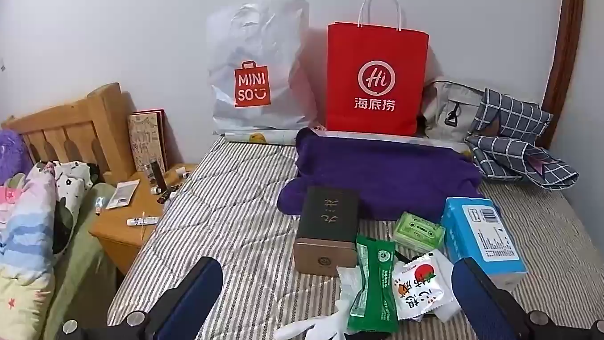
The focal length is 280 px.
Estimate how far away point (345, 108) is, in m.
0.643
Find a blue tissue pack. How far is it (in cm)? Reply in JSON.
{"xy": [485, 241], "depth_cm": 33.9}
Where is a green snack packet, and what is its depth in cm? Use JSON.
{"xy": [373, 294], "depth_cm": 28.1}
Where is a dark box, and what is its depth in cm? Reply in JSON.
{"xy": [326, 228], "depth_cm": 34.8}
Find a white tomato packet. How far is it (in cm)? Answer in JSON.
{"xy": [416, 283], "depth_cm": 27.9}
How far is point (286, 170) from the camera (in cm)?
55.8
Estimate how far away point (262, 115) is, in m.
0.594
